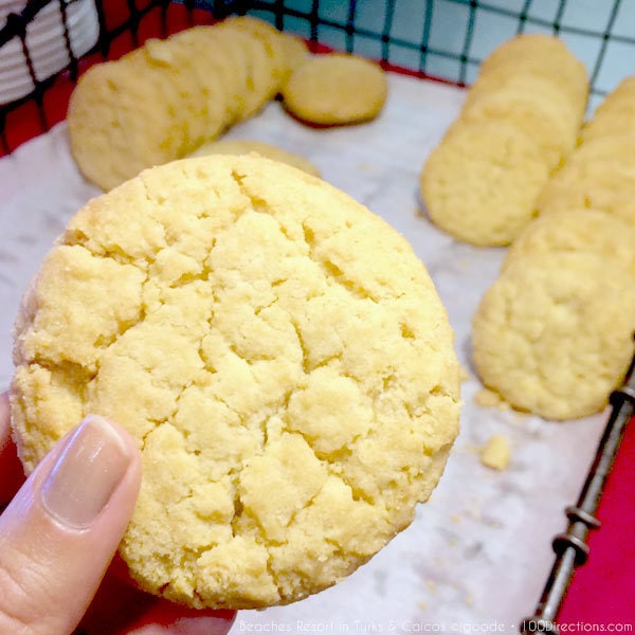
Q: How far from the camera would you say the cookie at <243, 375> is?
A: It's roughly 147 mm from the lens.
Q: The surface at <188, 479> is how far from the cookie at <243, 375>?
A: About 16 mm apart.
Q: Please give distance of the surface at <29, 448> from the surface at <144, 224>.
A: The distance is about 35 mm.
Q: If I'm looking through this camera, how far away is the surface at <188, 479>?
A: Looks like 143 mm.
